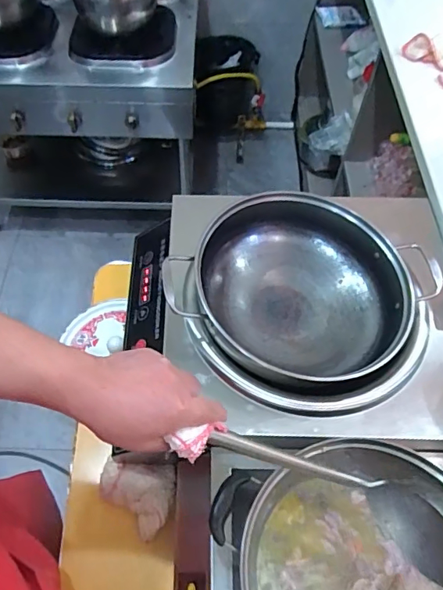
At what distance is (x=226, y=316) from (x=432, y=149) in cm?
53.1

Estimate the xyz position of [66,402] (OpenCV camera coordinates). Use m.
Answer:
(-0.140, 0.097, 0.428)

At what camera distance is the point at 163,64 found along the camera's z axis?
1333 mm

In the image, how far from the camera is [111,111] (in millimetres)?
1328

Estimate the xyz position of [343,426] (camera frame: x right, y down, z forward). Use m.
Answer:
(0.149, 0.163, 0.612)

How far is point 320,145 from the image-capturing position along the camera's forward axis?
1.459m

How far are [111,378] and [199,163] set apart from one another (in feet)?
5.155

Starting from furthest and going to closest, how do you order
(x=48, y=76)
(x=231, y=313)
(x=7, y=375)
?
1. (x=48, y=76)
2. (x=231, y=313)
3. (x=7, y=375)

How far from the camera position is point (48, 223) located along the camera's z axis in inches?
72.47

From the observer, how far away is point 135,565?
2.224ft

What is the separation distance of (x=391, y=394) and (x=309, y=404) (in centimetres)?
10.8

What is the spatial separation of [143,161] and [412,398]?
1.406m

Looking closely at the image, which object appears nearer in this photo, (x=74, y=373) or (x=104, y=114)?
(x=74, y=373)

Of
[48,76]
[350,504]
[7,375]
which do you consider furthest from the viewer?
[48,76]

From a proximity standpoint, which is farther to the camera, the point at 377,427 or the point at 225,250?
the point at 225,250

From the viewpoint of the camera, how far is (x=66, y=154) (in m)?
1.735

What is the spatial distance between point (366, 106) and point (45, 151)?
3.654ft

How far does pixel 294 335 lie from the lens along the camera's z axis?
0.725 metres

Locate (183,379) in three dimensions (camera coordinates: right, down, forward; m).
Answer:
(-0.038, 0.083, 0.475)

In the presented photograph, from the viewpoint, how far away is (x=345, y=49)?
5.768 ft

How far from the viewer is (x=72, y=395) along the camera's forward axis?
429 mm

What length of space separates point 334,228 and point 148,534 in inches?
20.77
